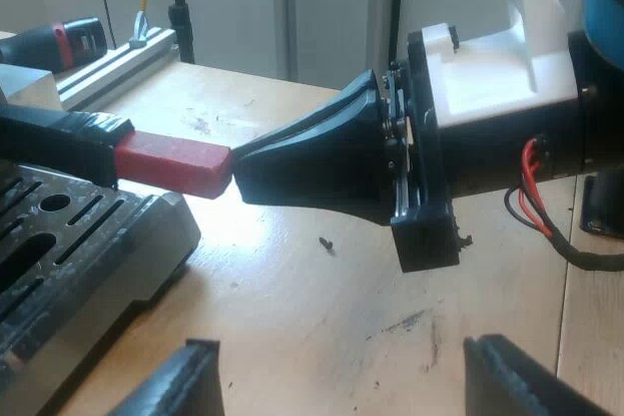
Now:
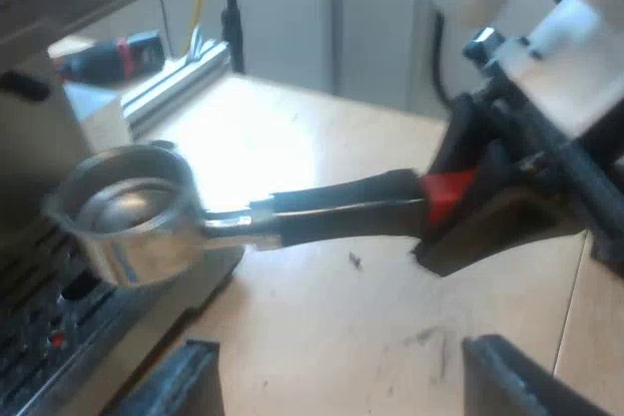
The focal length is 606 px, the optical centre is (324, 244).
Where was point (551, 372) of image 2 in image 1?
[555, 352]
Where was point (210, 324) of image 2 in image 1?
[164, 320]
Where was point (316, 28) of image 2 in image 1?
[268, 31]
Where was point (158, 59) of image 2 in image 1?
[100, 49]
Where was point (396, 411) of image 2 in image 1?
[385, 406]
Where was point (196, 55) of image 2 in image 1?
[141, 38]
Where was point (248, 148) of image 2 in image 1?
[201, 134]
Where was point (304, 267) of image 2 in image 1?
[270, 253]
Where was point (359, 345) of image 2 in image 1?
[337, 334]
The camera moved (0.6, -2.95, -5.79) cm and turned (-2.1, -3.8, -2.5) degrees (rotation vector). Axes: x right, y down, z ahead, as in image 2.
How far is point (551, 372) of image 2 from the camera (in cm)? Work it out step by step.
Same point in image 1: (555, 352)
Lens distortion: small
Without the rotation = (555, 352) rotated by (2.1, 3.8, 2.5) degrees = (596, 343)
Disparity in x = 596 - 551 = 45 px
Pixels from centre = 596 - 324 = 272 px
Depth = (focal length × move right - pixels from centre × move ahead) / disparity = (606 × 0.6 - 272 × (-5.79)) / 45 = (363.6 - (-1574.88)) / 45 = 1938.48 / 45 = 43.1 cm
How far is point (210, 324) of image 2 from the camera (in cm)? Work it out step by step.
Same point in image 1: (164, 320)
Lens distortion: small
Without the rotation = (164, 320) rotated by (2.1, 3.8, 2.5) degrees = (204, 291)
Disparity in y = 291 - 324 = -33 px
Pixels from centre = 291 - 244 = 47 px
Depth = (focal length × move down - pixels from centre × move ahead) / disparity = (606 × (-2.95) - 47 × (-5.79)) / (-33) = (-1787.7 - (-272.13)) / (-33) = -1515.57 / (-33) = 45.9 cm
